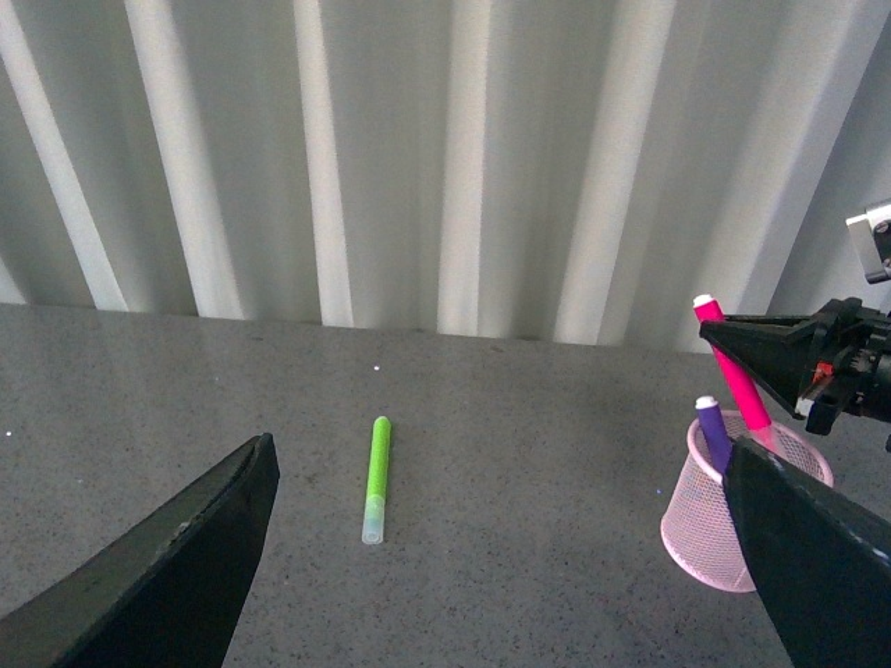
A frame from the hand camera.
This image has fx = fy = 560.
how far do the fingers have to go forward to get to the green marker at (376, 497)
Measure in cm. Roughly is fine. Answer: about 24 cm
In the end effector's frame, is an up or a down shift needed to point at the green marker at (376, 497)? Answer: down
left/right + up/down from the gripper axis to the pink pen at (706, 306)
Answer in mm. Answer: right by 150 mm; down by 81 mm
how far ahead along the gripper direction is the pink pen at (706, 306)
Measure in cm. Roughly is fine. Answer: about 22 cm
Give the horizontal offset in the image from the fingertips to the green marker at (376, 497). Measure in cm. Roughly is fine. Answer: left by 6 cm
